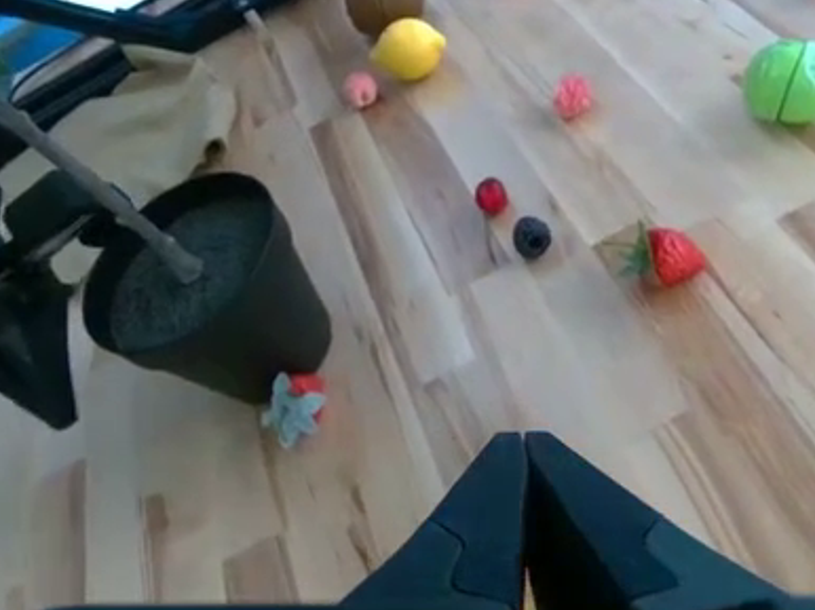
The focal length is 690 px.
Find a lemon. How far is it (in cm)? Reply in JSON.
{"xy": [406, 53], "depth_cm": 50.9}
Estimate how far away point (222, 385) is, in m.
0.383
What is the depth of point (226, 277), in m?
0.352
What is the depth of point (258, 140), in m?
0.566
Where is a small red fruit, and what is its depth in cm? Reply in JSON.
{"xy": [490, 195], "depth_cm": 43.0}
